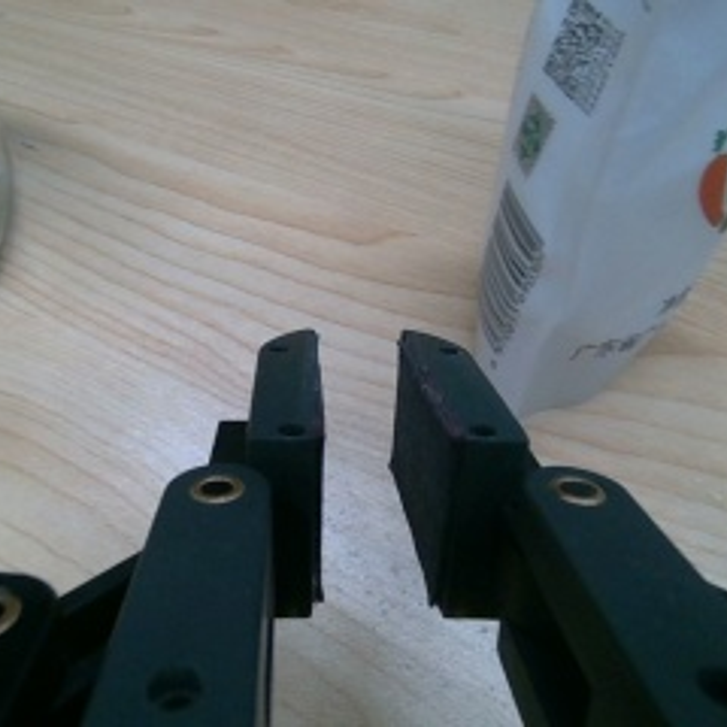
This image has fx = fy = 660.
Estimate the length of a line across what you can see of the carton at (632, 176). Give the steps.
True span ≈ 4.9 cm
Opposite edges: (509, 109), (724, 227)
Span in pixels = √((724 - 509)² + (227 - 109)²) = 245 px
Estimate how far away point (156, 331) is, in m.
0.175
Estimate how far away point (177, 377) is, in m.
0.164
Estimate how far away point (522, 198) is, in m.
0.135
